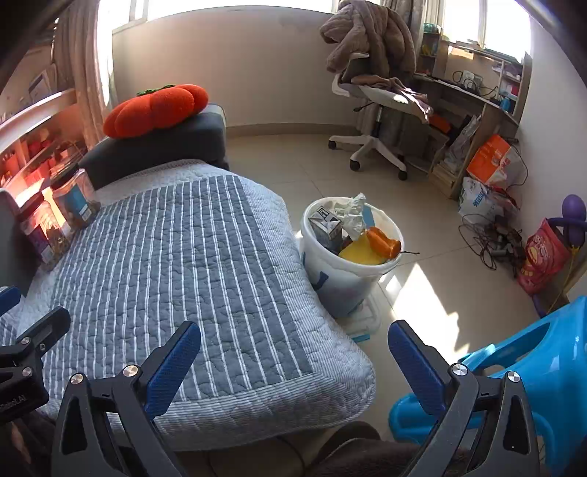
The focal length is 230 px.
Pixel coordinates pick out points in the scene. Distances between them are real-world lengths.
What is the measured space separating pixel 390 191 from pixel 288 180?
0.519 metres

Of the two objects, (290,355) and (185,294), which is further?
(185,294)

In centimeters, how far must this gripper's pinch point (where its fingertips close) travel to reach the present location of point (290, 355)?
14.7

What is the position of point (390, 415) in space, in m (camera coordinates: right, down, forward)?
(0.225, 0.371, 0.398)

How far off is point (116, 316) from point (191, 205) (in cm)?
26.7

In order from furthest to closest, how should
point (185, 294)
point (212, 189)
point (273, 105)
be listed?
point (273, 105)
point (212, 189)
point (185, 294)

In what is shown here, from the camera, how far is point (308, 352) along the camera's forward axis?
10.05 inches

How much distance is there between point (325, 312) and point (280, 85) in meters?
1.544

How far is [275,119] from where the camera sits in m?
1.410

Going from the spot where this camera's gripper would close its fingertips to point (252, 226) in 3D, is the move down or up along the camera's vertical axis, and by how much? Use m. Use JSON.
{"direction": "up", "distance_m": 0.091}

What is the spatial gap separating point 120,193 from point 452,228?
1.316 meters

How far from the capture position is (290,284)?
32.0cm

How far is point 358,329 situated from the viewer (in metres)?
0.427

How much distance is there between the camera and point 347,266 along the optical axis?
30.6cm

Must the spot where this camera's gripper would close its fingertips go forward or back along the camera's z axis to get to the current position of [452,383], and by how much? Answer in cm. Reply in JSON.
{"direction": "back", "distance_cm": 7.4}

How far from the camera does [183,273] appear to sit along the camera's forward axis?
12.48 inches

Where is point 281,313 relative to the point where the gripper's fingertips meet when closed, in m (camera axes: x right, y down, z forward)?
(-0.017, 0.037, 0.159)

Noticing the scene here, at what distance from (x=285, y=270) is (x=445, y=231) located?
3.034ft

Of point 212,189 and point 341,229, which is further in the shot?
point 212,189

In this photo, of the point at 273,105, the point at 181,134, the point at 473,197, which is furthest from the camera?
the point at 273,105

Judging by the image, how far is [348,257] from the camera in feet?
1.144

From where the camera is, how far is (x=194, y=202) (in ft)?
1.418

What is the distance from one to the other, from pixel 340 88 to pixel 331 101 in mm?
465

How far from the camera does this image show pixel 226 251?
13.94 inches

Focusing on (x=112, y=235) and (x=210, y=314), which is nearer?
(x=210, y=314)

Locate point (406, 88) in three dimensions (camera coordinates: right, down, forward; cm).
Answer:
(58.2, -87.1, 82.8)

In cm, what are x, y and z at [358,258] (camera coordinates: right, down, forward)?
(10.0, 0.4, 34.4)
